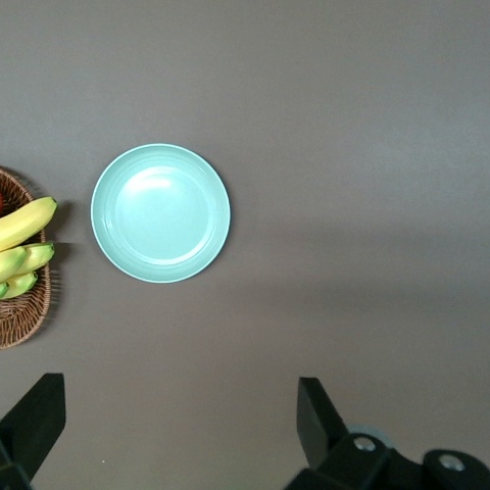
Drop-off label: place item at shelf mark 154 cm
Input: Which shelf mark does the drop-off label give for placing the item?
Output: 154 cm
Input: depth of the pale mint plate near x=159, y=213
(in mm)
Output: 582
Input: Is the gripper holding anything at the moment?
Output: No, it's empty
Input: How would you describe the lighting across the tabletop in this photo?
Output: Soft, with gentle shadows
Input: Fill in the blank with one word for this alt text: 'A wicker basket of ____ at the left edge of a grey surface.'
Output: Bananas
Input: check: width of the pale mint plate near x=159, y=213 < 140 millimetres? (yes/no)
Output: No.
